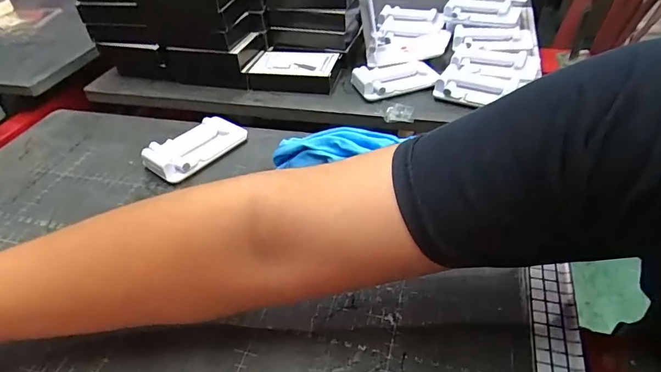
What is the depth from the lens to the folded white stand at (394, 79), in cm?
57.2
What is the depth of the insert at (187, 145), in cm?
49.2
